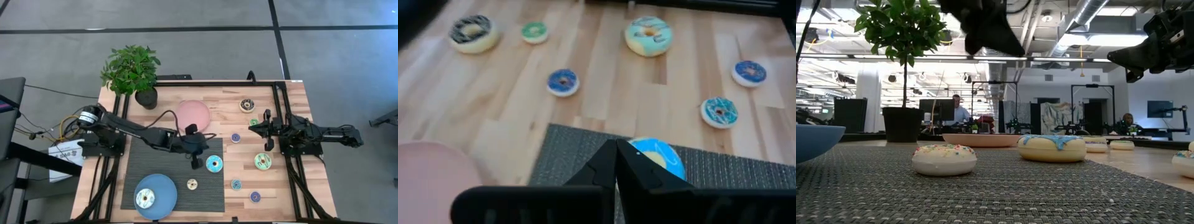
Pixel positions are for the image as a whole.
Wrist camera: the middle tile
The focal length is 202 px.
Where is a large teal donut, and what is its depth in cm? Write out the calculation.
Position in the image: (648, 44)
Edge pixels: (625, 36), (671, 36)
Apparent size = 671 - 625 = 46 px
True size ~ 8.0 cm
Depth = focal length * true size / apparent size = 202 * 8.0 / 46 = 35.1 cm
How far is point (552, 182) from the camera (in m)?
0.248
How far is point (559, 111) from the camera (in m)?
0.299
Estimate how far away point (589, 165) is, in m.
0.074
